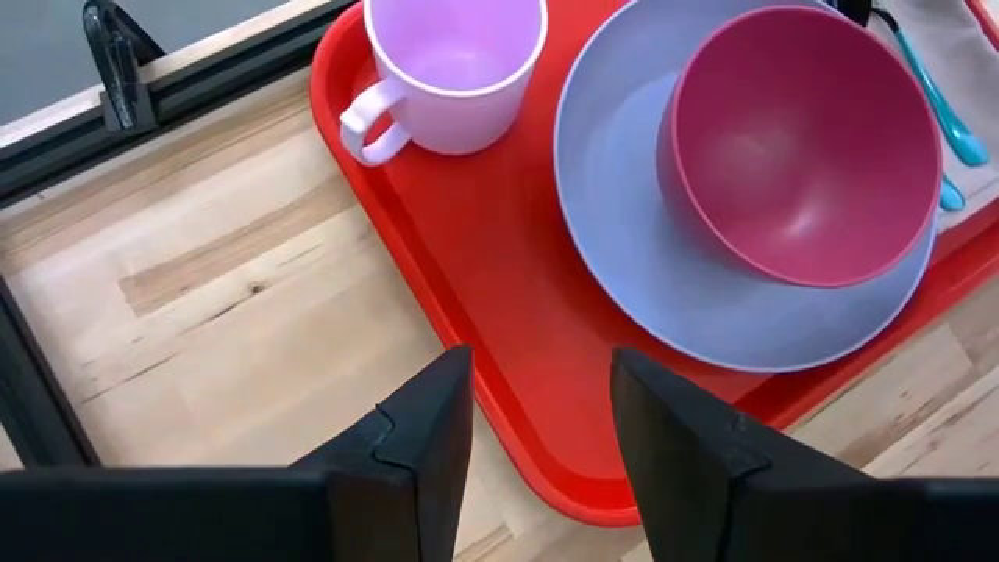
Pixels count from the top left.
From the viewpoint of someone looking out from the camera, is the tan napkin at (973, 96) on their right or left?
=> right
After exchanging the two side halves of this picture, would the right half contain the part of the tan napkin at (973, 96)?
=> no
